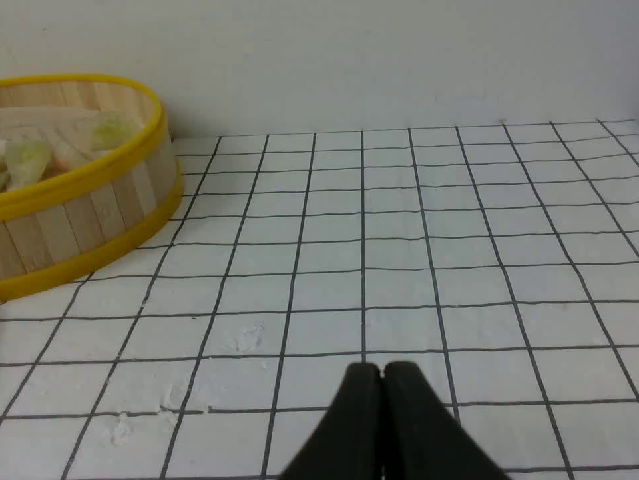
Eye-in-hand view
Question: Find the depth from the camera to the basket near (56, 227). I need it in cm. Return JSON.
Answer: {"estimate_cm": 39.6}

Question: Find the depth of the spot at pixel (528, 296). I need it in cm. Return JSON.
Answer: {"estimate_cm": 37.8}

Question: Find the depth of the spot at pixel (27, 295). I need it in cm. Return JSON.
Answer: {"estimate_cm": 40.9}

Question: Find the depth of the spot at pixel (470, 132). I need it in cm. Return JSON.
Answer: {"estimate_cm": 58.9}

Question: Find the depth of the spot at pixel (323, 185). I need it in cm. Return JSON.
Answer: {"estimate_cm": 51.9}

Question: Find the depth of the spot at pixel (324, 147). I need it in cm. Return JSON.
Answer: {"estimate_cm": 58.2}

